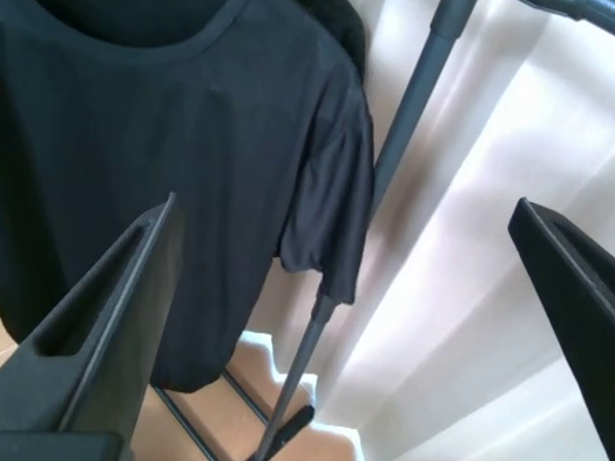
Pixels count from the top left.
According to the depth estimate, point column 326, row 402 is 1171 millimetres from the camera.
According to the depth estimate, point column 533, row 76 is 449 millimetres from the camera.
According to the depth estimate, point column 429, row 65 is 365 millimetres from the camera.
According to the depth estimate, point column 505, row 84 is 470 millimetres from the camera.
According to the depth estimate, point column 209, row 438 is 1155 millimetres from the camera.
